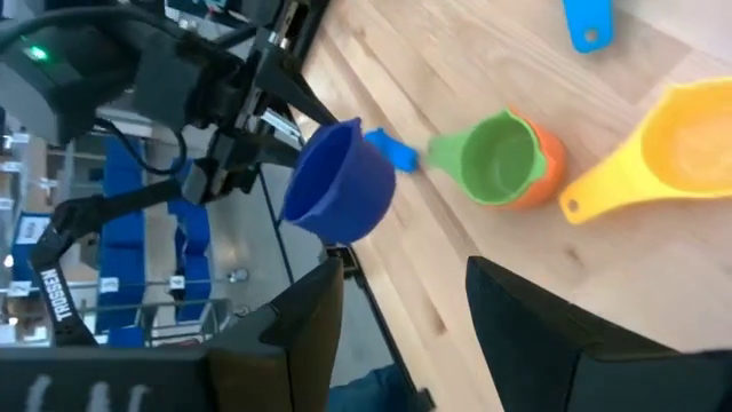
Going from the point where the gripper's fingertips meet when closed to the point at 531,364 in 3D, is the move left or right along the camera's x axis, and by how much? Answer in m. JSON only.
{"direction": "right", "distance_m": 0.021}

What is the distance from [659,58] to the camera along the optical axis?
273 mm

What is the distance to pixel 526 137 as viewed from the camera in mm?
334

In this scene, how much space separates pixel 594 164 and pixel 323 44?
0.546m

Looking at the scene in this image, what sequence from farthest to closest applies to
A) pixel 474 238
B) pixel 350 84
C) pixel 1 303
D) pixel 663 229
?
pixel 1 303
pixel 350 84
pixel 474 238
pixel 663 229

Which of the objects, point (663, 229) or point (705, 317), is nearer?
point (705, 317)

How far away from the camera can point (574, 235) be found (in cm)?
31.6

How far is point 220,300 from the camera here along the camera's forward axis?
3405mm

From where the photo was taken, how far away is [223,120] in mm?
283

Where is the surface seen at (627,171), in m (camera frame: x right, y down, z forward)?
(0.179, -0.025, 0.251)

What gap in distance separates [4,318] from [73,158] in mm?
1521

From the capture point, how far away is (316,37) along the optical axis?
2.353 feet

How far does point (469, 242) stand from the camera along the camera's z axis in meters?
0.405

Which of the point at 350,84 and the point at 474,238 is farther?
the point at 350,84

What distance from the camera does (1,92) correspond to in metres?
0.231

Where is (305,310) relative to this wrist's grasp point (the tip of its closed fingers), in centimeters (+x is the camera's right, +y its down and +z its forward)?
(-2.2, 0.1, -3.8)

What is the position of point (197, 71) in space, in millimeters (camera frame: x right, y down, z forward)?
(-109, -87, 235)

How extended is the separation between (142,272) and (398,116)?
3.159 m

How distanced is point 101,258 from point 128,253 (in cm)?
18.8

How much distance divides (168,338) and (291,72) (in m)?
3.717

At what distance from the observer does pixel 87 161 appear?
3.474 metres

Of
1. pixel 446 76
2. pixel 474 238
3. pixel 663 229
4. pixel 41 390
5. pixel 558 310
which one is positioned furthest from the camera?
pixel 446 76

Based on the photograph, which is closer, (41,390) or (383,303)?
(41,390)

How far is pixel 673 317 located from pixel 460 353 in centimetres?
20.4

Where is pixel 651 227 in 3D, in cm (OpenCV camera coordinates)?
(21.1, 1.4, 27.2)

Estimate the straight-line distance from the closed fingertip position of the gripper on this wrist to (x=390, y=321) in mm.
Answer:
419

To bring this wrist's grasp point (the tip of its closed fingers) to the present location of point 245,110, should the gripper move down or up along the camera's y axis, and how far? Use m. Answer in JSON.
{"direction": "up", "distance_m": 0.095}
